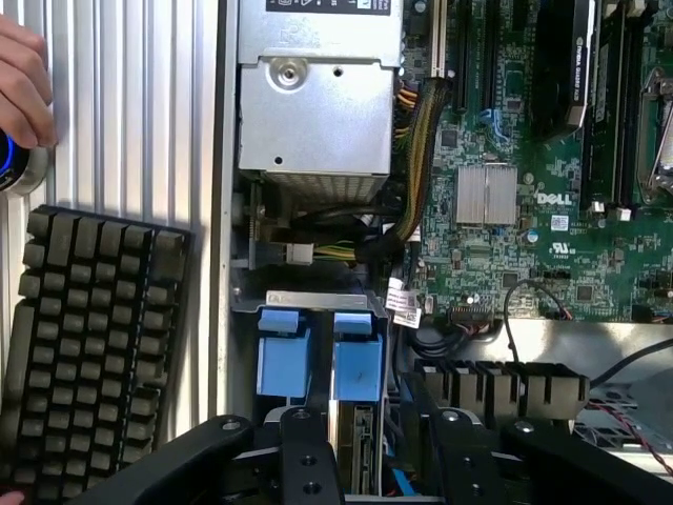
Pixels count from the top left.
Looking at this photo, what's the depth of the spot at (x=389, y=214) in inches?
9.7 in
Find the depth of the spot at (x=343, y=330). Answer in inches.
7.1 in
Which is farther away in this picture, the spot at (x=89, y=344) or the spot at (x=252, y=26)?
the spot at (x=89, y=344)
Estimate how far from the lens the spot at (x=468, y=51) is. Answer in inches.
12.1 in
